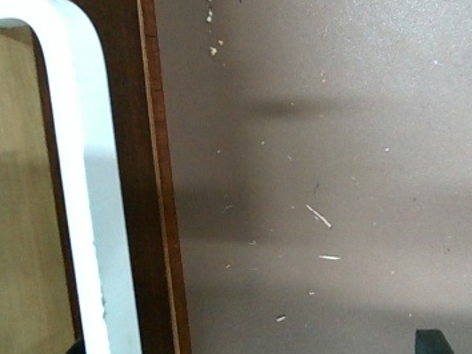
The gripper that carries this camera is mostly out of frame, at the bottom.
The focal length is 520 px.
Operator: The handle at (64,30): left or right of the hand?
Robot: Left.
